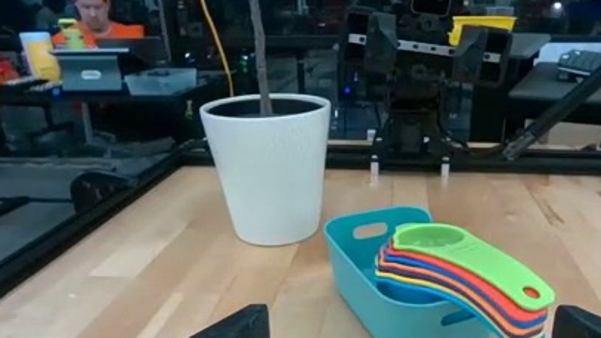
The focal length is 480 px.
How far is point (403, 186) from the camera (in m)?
0.69
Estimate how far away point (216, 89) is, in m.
2.29
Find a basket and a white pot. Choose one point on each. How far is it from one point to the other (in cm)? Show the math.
Basket: at (424, 331), depth ≈ 32.5 cm
White pot: at (269, 148), depth ≈ 45.3 cm
Gap across the image ≈ 19.8 cm
Depth gap = 45.3 − 32.5 = 12.8 cm
Straight-line distance = √(gap across the image² + depth gap²) = √(19.8² + 12.8²) = 23.6 cm
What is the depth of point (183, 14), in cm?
302.7
